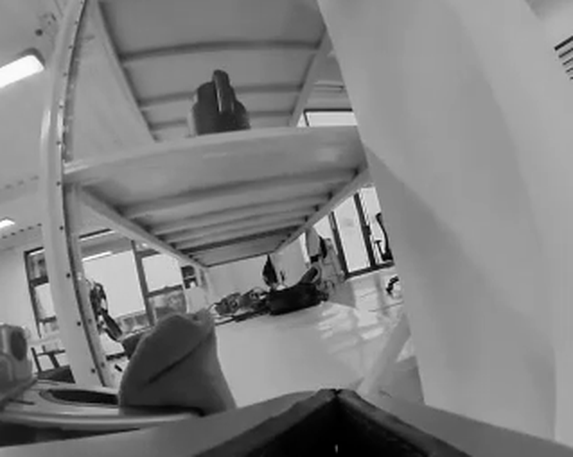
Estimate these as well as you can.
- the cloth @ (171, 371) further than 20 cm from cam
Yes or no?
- No
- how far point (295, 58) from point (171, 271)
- 506.8 cm
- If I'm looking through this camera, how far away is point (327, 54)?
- 73.8 cm
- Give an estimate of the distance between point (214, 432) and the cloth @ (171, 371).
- 7.4 cm
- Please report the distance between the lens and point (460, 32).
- 18.4 cm
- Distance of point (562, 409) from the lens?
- 12.4 cm
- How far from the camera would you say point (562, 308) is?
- 13.5 cm
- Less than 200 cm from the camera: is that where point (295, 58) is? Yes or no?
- Yes
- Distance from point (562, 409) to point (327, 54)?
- 92.1 cm
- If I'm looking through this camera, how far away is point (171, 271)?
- 512.8 cm
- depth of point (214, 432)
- 6.8 cm
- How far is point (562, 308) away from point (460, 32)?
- 25.3 cm
